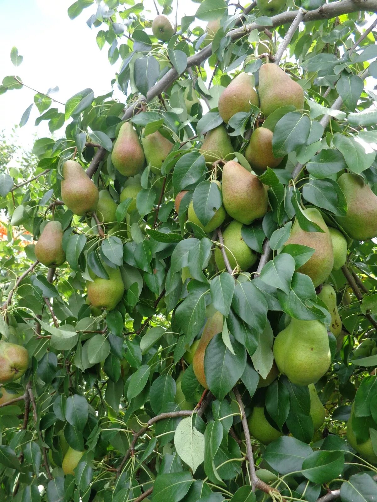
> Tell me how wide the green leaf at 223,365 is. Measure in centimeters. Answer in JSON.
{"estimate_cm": 5.0}
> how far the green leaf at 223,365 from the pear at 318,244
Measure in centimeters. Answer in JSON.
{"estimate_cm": 19.1}
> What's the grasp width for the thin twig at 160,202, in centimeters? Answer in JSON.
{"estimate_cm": 0.3}
